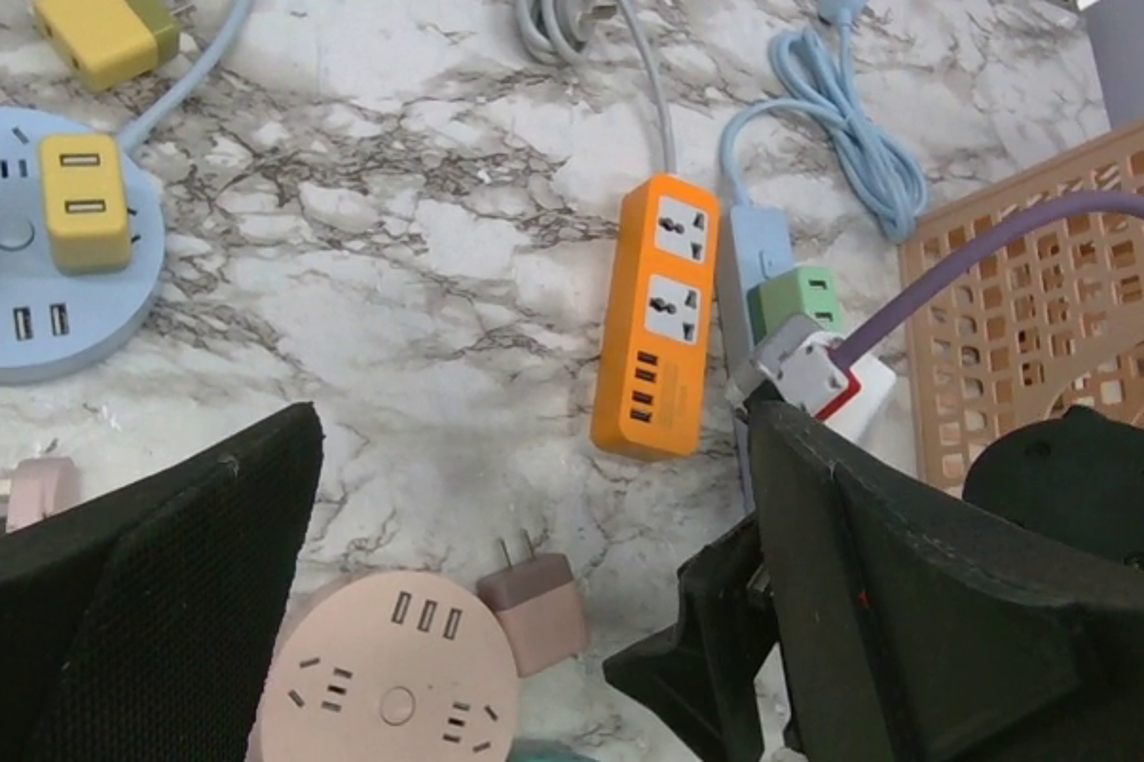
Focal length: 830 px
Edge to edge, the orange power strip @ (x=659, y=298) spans 5.7cm.
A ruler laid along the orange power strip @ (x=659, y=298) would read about 16.3cm.
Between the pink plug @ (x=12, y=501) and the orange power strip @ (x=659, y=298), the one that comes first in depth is the pink plug.
